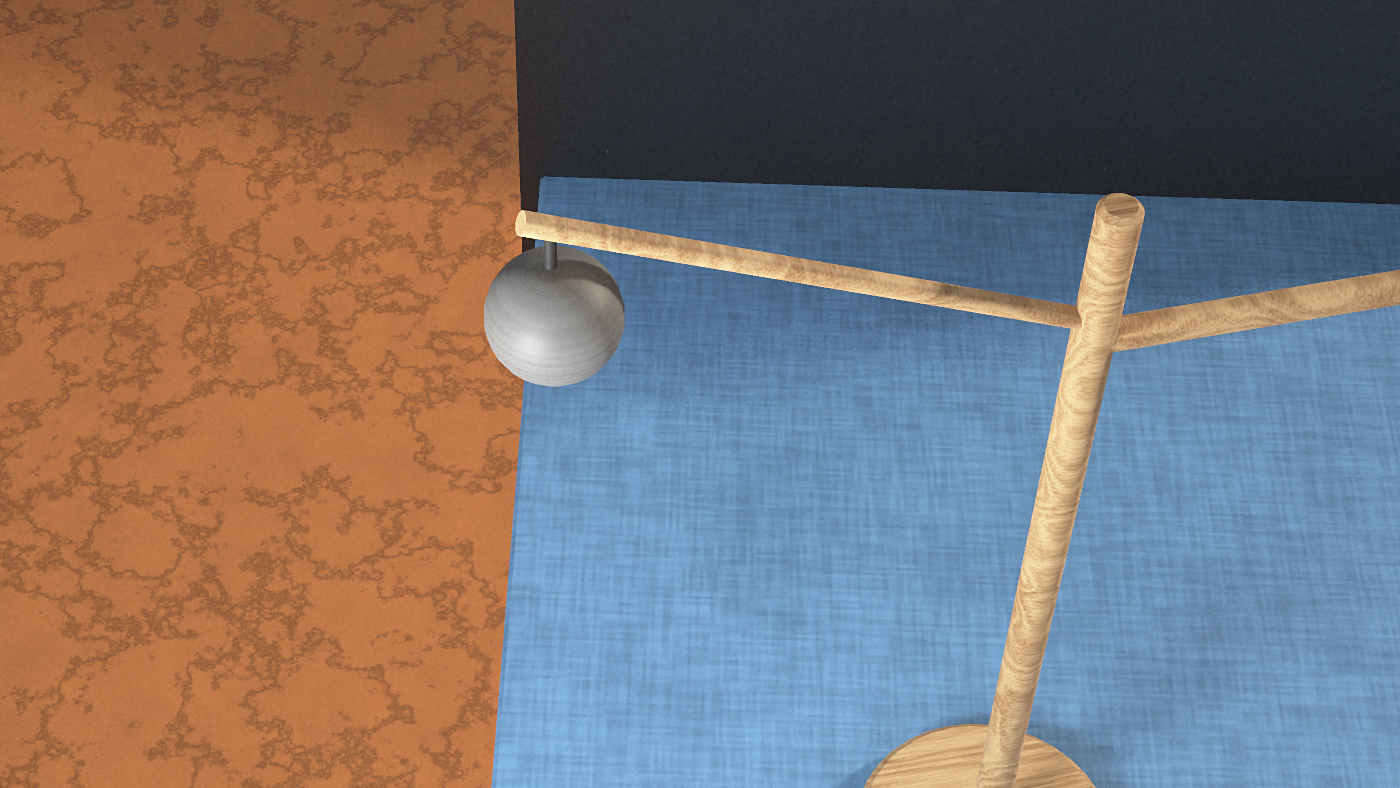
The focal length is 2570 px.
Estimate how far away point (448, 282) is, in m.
2.377
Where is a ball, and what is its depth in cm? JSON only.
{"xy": [554, 317], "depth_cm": 70.4}
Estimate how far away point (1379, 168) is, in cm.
124.1
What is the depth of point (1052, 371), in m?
1.181
